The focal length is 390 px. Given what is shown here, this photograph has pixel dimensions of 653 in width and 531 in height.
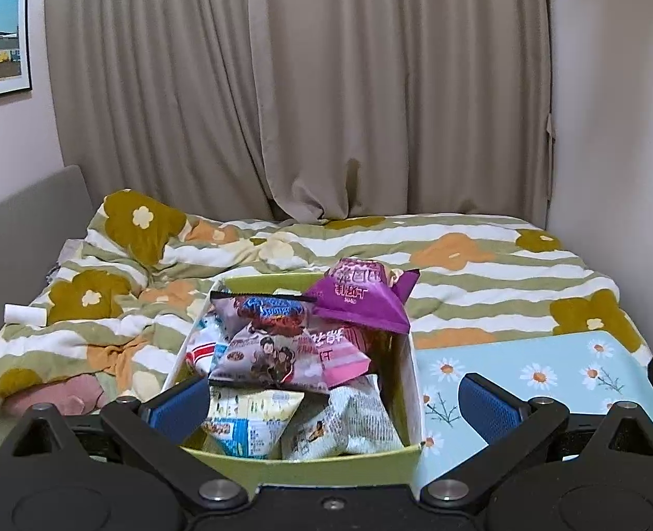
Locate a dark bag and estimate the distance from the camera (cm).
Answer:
[266, 314], 35.0 cm

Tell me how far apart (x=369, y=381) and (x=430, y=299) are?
654 millimetres

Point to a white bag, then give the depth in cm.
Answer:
(357, 418), 33.5 cm

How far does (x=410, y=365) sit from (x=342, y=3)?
1358 millimetres

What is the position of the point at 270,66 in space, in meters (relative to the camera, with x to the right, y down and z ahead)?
(-0.206, -0.735, 1.288)

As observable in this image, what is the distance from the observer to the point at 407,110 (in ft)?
4.881

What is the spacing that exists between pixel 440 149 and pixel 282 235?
30.19 inches

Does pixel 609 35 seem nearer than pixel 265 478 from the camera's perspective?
No

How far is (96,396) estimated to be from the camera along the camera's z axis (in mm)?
738

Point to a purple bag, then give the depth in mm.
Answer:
(362, 298), 414 mm

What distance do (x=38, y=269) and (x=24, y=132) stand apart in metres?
0.596

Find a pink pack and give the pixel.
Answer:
[341, 358]

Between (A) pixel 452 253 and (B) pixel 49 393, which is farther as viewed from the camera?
(A) pixel 452 253

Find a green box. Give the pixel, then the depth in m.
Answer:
(341,467), 0.280 m

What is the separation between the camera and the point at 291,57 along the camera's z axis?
1311mm

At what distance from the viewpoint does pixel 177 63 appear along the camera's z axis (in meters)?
1.328

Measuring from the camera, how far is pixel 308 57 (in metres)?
1.315

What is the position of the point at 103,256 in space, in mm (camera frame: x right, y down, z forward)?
(-774, -43, 1182)

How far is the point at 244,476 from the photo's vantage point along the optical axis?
28.0 centimetres

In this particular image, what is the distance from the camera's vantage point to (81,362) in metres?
0.759

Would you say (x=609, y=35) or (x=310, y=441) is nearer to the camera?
(x=310, y=441)

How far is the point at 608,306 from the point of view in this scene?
857 millimetres
